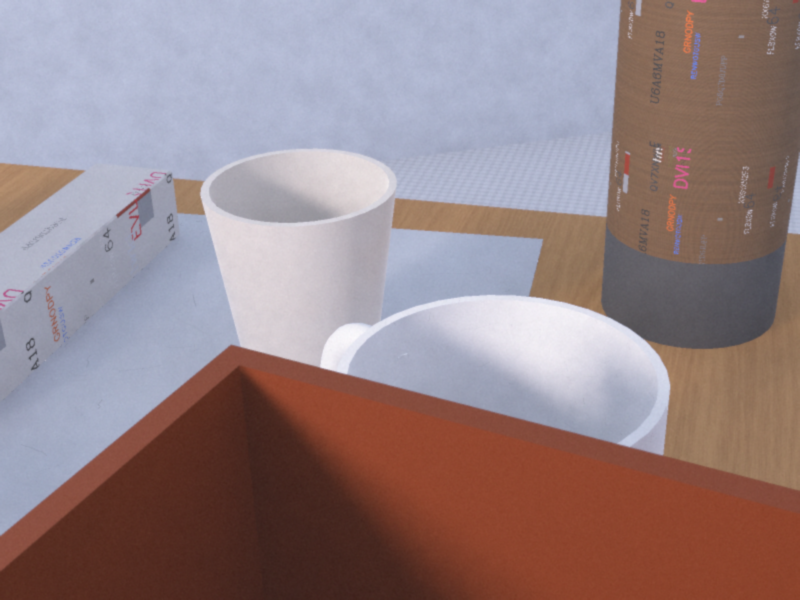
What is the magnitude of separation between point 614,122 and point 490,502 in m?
0.27

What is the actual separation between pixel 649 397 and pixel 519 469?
98 millimetres

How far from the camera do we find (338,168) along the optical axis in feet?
1.56

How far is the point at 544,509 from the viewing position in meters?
0.24

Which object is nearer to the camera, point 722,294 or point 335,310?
point 335,310

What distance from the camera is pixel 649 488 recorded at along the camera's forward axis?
0.743 feet

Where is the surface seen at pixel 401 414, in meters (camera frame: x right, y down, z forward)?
(0.000, 0.024, 0.247)

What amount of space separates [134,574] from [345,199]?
0.844 ft

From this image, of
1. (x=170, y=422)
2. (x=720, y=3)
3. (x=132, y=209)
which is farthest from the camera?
(x=132, y=209)

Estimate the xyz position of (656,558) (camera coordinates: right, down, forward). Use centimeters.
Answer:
(5.1, 5.1, 23.3)

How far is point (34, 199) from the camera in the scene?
65.0 centimetres

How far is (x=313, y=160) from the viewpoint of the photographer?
47.7 centimetres

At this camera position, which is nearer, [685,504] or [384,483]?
[685,504]

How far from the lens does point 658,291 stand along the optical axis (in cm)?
48.8

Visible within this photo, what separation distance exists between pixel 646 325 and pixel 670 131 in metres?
0.09

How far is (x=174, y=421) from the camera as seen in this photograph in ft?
0.80

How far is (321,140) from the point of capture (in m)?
2.98
